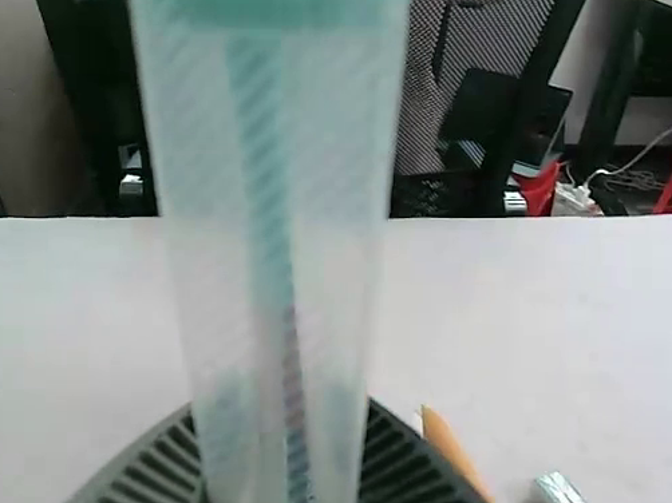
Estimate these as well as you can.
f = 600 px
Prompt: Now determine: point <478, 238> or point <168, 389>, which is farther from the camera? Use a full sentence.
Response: Between point <168, 389> and point <478, 238>, the one that lies farther from the camera is point <478, 238>.

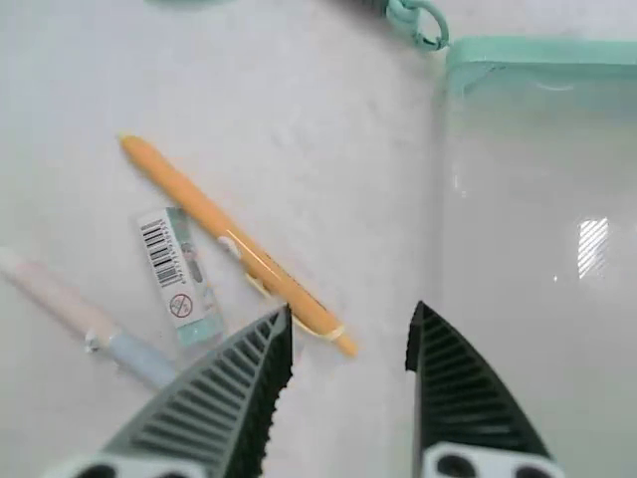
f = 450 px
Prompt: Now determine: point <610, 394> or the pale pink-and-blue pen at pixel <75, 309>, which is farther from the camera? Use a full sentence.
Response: Between the pale pink-and-blue pen at pixel <75, 309> and point <610, 394>, the one that lies farther from the camera is the pale pink-and-blue pen at pixel <75, 309>.

